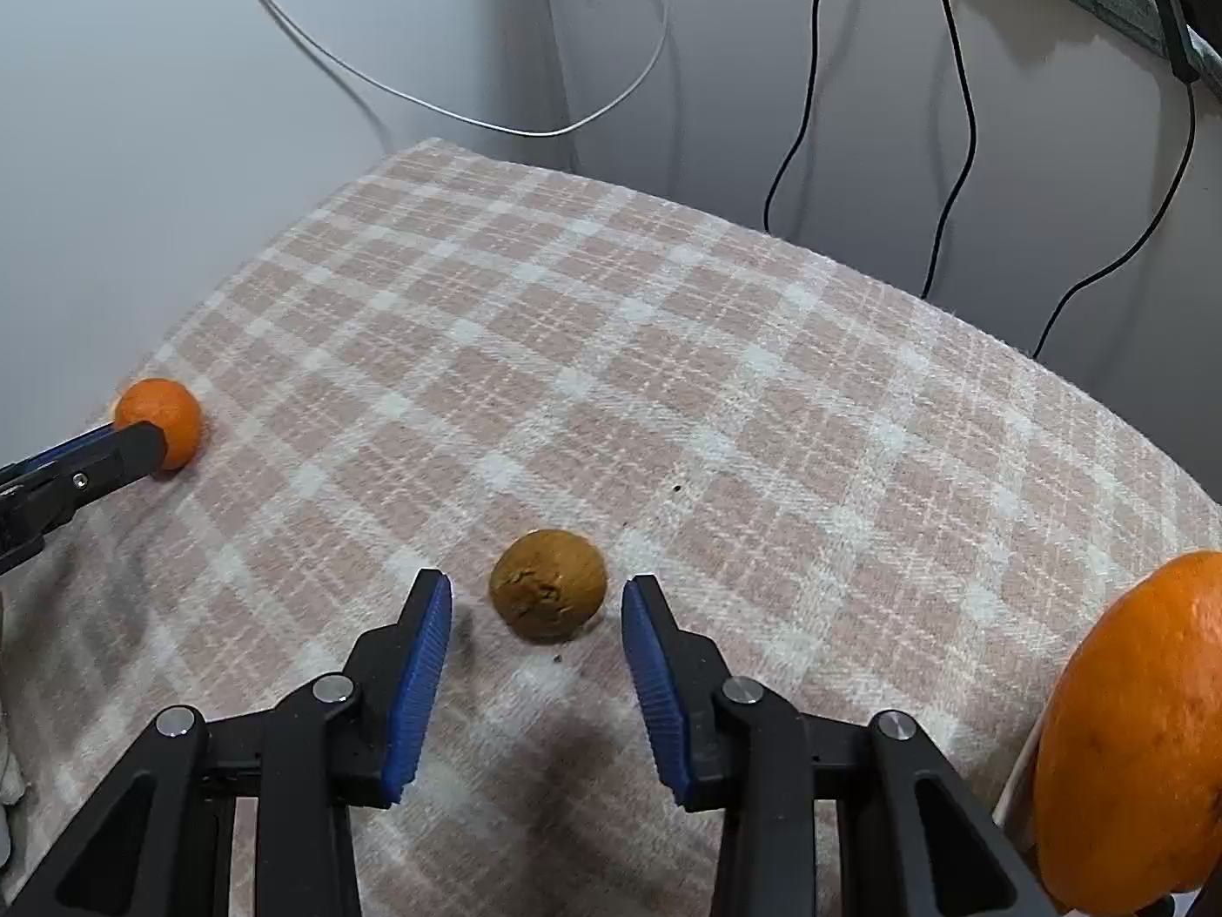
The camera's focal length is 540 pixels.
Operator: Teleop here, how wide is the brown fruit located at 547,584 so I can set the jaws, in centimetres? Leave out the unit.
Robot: 3
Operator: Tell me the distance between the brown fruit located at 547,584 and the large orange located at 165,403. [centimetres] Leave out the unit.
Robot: 16
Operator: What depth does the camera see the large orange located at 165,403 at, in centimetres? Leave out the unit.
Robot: 17
